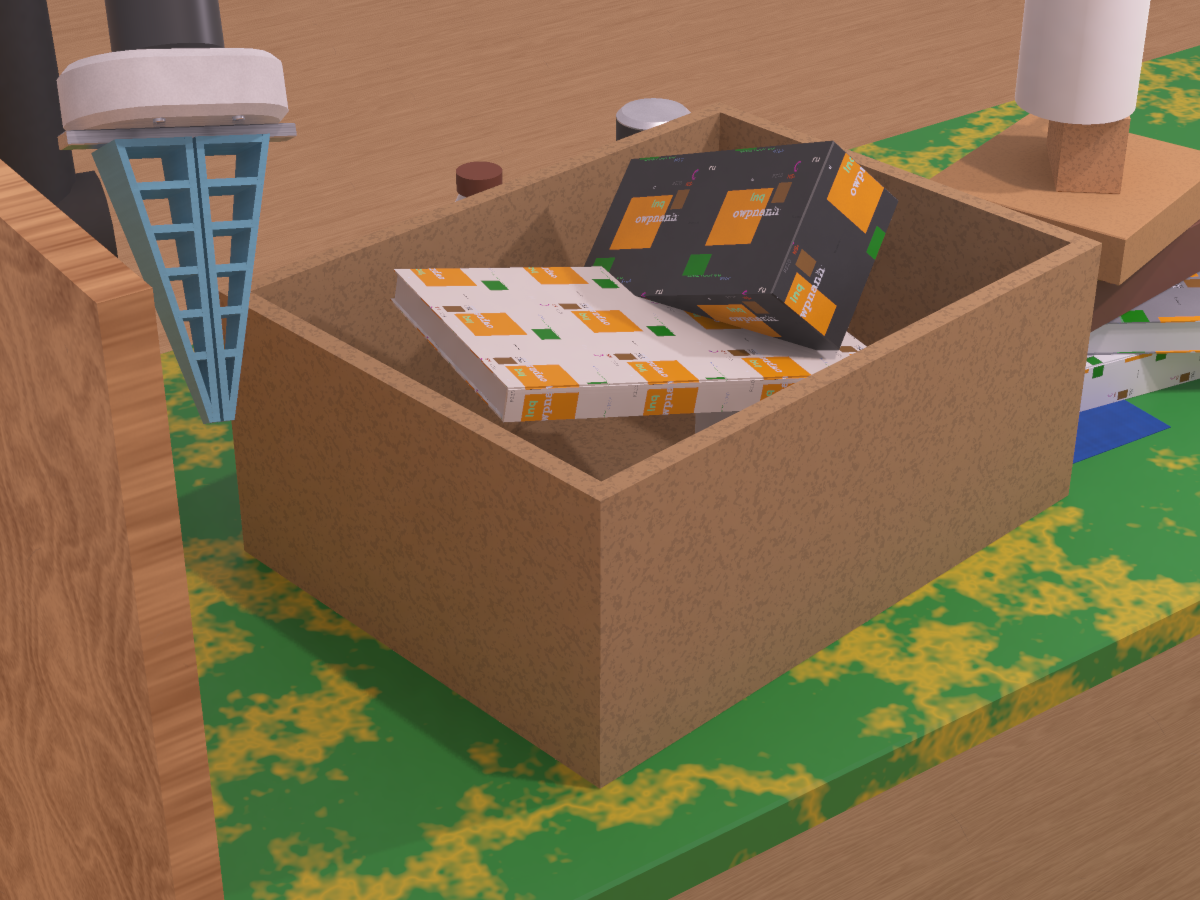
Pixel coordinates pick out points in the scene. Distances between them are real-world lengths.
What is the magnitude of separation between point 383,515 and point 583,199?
0.977ft

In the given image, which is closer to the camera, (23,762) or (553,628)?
(23,762)

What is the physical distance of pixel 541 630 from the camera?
1.06m

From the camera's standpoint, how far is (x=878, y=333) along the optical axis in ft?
4.47

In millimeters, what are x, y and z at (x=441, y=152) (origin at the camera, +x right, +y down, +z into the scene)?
(-288, -541, 3889)

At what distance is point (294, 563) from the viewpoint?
1.22 metres

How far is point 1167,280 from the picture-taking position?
142.1 centimetres

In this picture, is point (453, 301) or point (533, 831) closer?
point (533, 831)

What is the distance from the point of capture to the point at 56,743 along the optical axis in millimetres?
918

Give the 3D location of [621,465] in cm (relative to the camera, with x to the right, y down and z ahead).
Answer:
(1.3, 1.0, 133.4)

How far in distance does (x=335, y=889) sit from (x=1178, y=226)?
0.73 meters

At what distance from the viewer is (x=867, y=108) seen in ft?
13.37

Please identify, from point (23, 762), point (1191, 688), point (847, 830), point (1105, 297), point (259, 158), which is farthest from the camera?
point (1191, 688)

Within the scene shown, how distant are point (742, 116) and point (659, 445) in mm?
223

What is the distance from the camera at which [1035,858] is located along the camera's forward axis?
2.26 meters

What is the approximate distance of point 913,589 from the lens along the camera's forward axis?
1.22 metres

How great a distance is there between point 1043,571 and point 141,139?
0.62 meters
